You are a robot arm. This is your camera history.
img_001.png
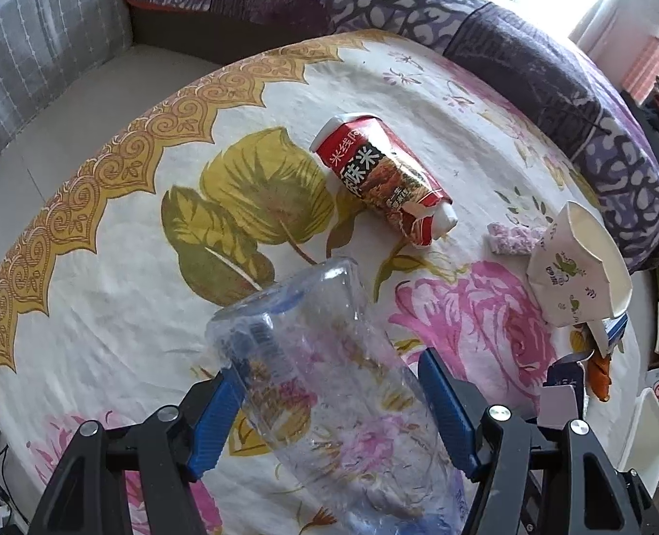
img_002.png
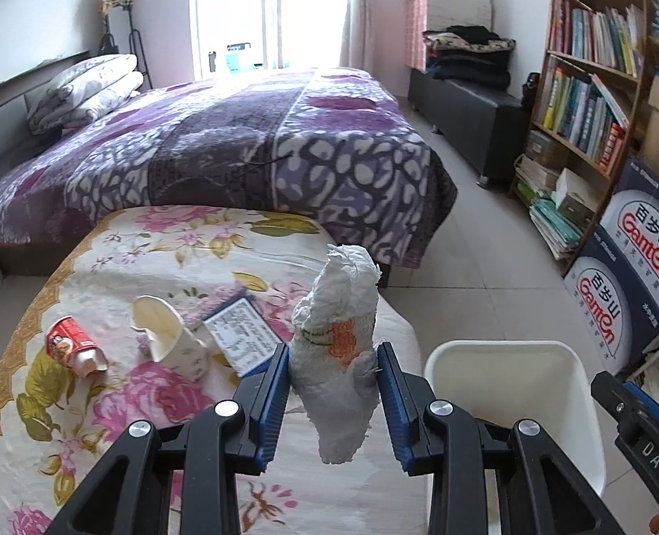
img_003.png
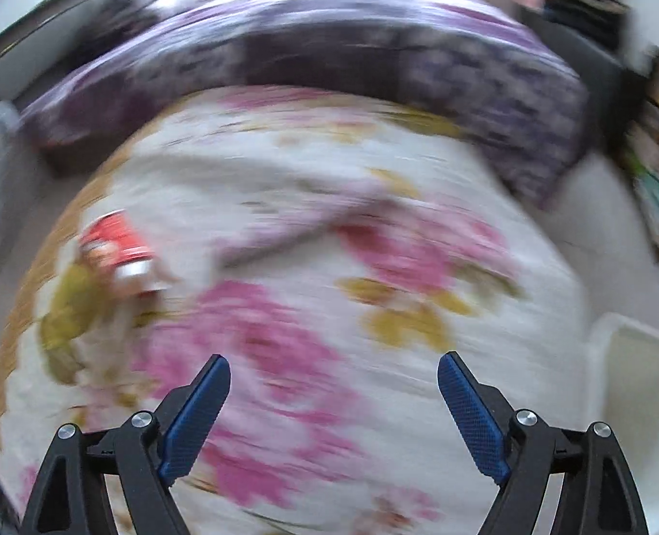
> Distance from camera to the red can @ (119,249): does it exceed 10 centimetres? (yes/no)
Yes.
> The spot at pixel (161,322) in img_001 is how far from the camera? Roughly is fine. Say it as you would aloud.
Fifteen centimetres.
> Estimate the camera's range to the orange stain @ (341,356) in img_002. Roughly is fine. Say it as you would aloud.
Ten centimetres.
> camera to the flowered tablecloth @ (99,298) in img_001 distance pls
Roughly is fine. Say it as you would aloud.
Fifteen centimetres.
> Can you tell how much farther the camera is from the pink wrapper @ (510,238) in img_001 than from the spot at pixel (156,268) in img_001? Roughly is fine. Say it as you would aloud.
Four centimetres.
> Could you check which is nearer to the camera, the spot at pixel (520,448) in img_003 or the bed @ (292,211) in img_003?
The spot at pixel (520,448) in img_003.
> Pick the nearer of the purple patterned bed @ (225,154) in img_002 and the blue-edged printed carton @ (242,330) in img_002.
The blue-edged printed carton.
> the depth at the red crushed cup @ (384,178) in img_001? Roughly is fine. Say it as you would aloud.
Sixteen centimetres.
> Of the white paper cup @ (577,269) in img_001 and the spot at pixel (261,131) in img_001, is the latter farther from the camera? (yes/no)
Yes.
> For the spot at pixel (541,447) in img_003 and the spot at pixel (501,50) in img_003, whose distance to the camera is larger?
The spot at pixel (501,50) in img_003.
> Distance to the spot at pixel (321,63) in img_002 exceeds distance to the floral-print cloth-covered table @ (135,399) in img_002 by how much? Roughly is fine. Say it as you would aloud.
One hundred seventy-seven centimetres.
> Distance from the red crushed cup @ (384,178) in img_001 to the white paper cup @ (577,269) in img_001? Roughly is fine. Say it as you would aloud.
Fifteen centimetres.
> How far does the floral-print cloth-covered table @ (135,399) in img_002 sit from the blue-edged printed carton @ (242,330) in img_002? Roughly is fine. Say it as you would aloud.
Fourteen centimetres.
